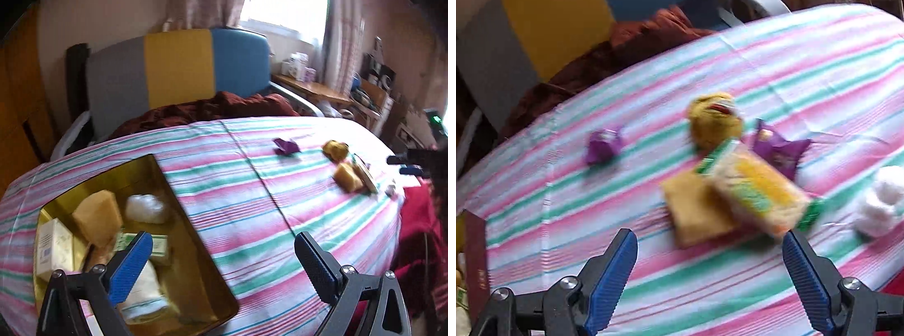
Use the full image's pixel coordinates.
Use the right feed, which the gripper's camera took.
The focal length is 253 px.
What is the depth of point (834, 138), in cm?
26.9
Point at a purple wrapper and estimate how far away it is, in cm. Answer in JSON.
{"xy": [602, 146], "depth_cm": 31.8}
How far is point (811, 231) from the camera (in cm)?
21.8
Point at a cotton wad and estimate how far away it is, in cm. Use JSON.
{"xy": [881, 205], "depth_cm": 18.4}
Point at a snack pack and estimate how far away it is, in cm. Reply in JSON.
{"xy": [757, 191], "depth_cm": 22.0}
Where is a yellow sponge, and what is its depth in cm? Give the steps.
Position in the image: (696, 212)
Opposite edges: (692, 167), (712, 240)
Span in pixels = √((712 − 692)² + (240 − 167)²) = 76 px
Physical span ≈ 7.4 cm
Distance = focal length × physical span / span in pixels = 253 × 7.4 / 76 = 24.6 cm
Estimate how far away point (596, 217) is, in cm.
28.4
